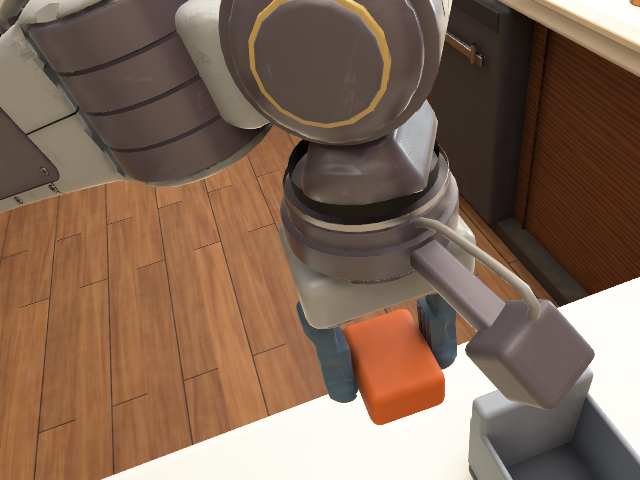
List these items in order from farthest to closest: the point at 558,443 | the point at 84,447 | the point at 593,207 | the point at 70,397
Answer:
the point at 70,397 > the point at 84,447 > the point at 593,207 > the point at 558,443

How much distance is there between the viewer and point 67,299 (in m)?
2.184

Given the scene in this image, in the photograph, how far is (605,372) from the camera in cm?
58.1

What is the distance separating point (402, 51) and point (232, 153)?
2.87 inches

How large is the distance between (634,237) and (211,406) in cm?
131.6

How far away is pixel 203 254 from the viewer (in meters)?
2.251

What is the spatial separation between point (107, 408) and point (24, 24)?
1.813 m

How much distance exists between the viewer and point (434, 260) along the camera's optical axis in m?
0.187

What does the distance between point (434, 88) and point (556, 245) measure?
0.749 metres

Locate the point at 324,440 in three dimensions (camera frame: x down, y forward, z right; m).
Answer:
(0.212, 0.576, 0.005)

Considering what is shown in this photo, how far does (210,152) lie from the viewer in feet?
0.601

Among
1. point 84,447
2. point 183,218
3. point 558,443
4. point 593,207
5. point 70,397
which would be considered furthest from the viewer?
point 183,218

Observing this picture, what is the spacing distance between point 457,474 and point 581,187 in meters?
1.282

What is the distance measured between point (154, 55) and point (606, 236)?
5.345 feet

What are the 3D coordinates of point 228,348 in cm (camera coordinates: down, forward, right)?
(37.3, 187.5, -31.5)

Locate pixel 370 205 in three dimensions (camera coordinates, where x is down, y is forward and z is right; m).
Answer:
(-0.012, 0.182, 0.017)

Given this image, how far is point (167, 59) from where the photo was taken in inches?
6.43

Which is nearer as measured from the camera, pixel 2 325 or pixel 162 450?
pixel 162 450

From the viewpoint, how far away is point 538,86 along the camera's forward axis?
1601mm

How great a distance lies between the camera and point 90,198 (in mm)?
2689

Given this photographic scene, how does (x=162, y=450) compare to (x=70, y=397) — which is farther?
(x=70, y=397)

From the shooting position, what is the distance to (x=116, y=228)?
2476 millimetres
